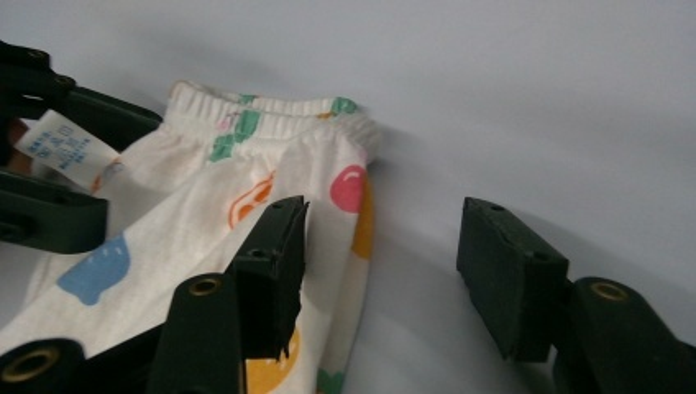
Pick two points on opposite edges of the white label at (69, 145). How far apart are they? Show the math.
True span ≈ 2.0 cm
Opposite edges: (55, 168), (81, 128)
Apparent span = sqrt((81 - 55)^2 + (168 - 128)^2) = 48 px
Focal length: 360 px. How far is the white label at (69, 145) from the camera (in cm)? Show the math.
Distance from the camera = focal length * true span / apparent span = 360 * 2.0 / 48 = 15.0 cm
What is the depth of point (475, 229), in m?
0.08
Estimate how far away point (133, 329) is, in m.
0.10
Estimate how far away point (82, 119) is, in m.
0.16
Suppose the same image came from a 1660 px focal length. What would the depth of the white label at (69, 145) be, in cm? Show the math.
Distance from the camera = focal length * true span / apparent span = 1660 * 2.0 / 48 = 69.2 cm
